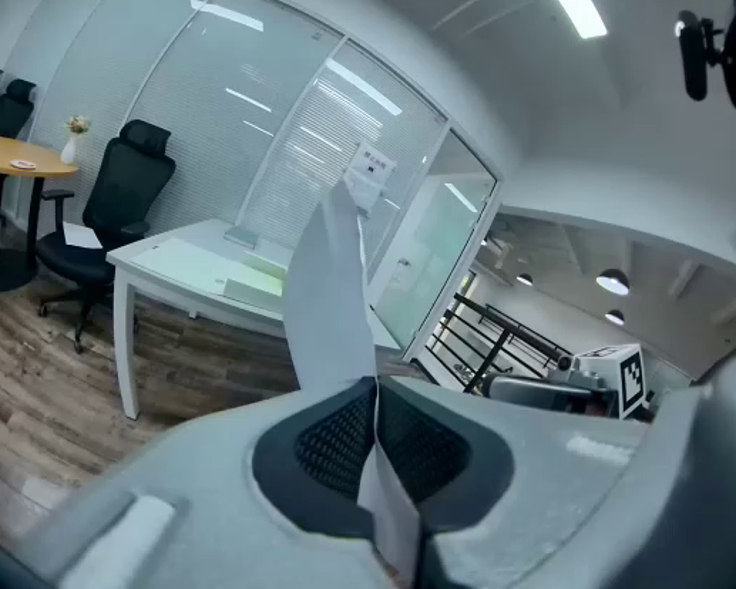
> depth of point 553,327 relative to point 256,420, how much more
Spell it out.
fourteen feet
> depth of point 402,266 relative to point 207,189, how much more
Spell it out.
three feet
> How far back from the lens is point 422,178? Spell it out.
five feet
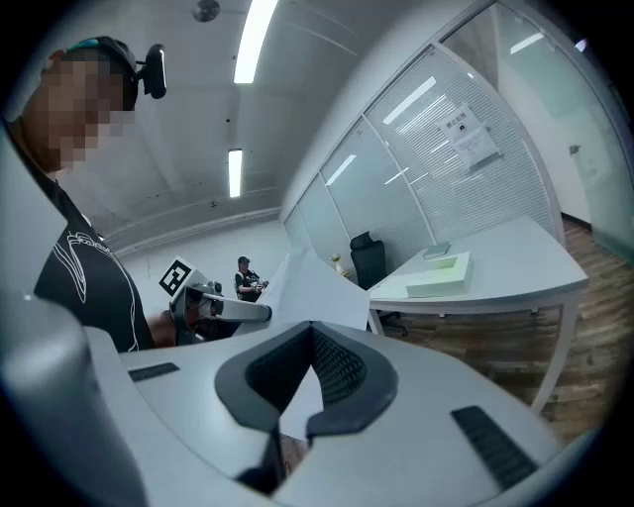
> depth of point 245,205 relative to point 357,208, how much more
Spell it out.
seven feet
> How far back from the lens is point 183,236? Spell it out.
ten feet
